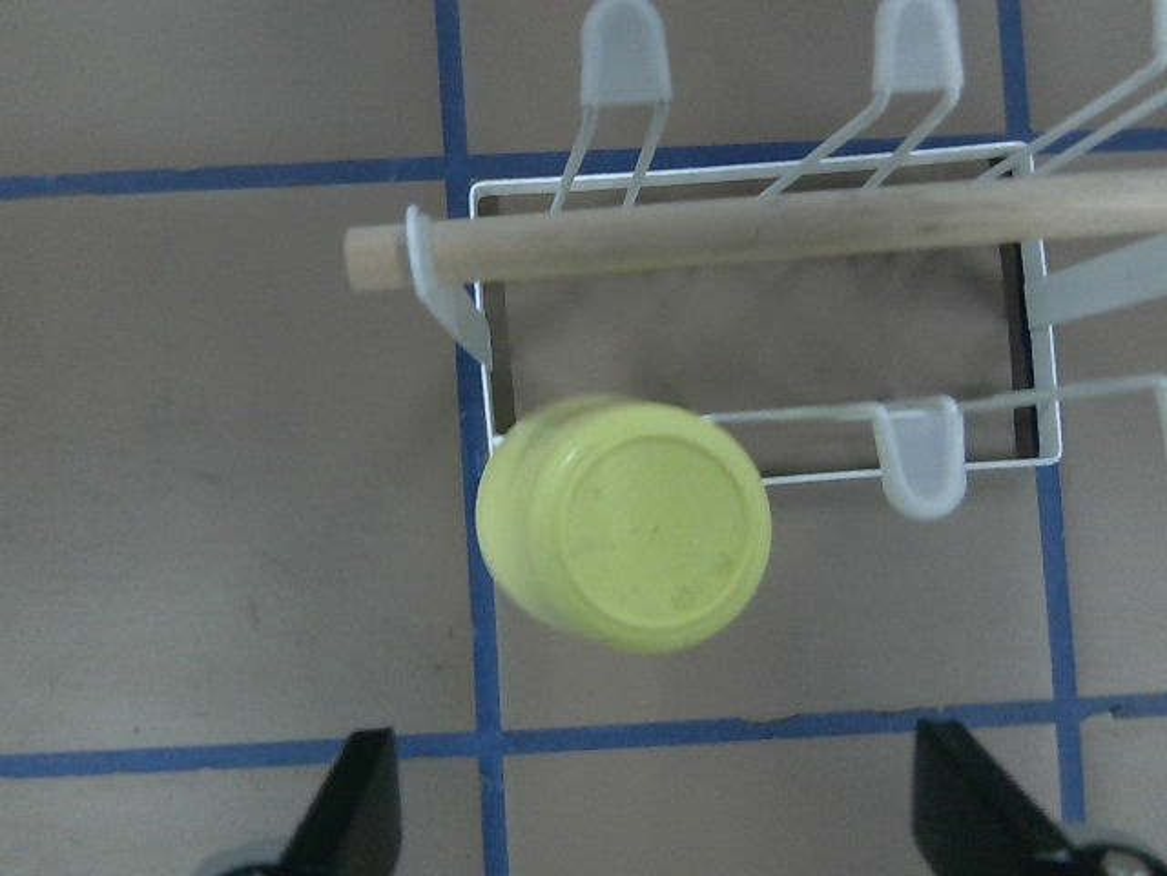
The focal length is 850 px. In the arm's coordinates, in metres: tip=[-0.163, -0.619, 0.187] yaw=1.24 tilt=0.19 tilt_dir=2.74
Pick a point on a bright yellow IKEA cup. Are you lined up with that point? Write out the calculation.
Bright yellow IKEA cup: pixel (626, 511)
Where the gripper would land: (613, 616)
Offset right in the picture ≈ -0.002 m
Offset up in the picture ≈ 0.044 m
Picture right, in the arm's axes = (cos(yaw), sin(yaw)) = (cos(1.24), sin(1.24)) = (0.325, 0.946)
Picture up, in the arm's axes = (-sin(yaw), cos(yaw)) = (-0.946, 0.325)
Move = offset right × picture right + offset up × picture up = -0.002 × (0.325, 0.946) + 0.044 × (-0.946, 0.325) = (-0.042, 0.012) m
Goal = tip + move = (-0.163, -0.619) + (-0.042, 0.012) = (-0.205, -0.607) m
Distance to move = √((-0.042)² + 0.012²) = 0.044 m
Lined up (within 0.02 m)? 0.044 ≥ 0.02, so no
